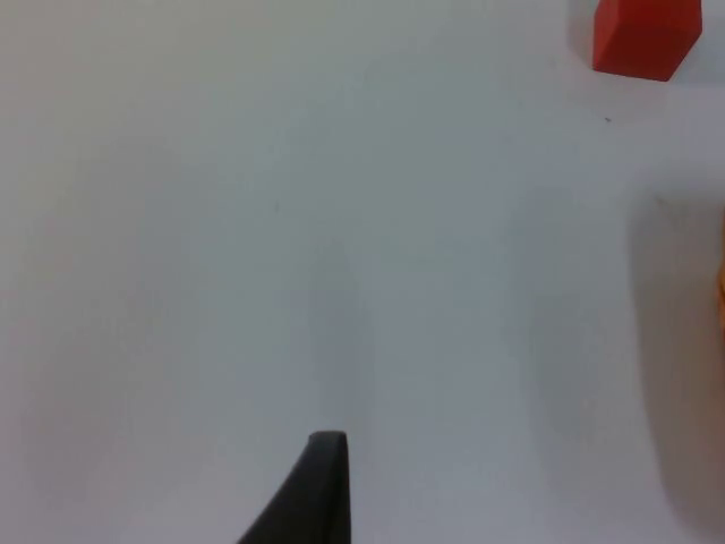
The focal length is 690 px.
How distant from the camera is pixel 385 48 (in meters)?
0.455

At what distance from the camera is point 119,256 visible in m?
0.398

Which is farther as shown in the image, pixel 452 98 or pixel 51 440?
pixel 452 98

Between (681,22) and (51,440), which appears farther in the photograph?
(681,22)

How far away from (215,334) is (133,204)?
9.6 cm

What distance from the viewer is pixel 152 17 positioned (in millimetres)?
458

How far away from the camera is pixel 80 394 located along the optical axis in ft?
1.212

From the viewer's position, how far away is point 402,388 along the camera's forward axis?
37.5cm

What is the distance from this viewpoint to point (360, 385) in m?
0.375

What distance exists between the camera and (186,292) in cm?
39.1

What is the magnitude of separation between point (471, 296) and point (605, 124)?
146 millimetres

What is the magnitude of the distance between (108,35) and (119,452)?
267 mm

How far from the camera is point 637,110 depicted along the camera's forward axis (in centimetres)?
44.2

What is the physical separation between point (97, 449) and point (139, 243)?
0.116m

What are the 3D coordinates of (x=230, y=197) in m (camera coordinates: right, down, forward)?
(-0.081, -0.051, 0.413)

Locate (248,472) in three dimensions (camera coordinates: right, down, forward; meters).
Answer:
(-0.061, 0.096, 0.358)

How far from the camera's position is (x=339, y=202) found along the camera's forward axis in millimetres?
414

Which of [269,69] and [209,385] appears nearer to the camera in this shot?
[209,385]

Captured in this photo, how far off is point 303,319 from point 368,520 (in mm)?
112

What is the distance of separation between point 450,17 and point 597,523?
0.323 m

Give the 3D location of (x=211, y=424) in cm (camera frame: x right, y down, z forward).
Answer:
(-8.2, 7.3, 36.6)
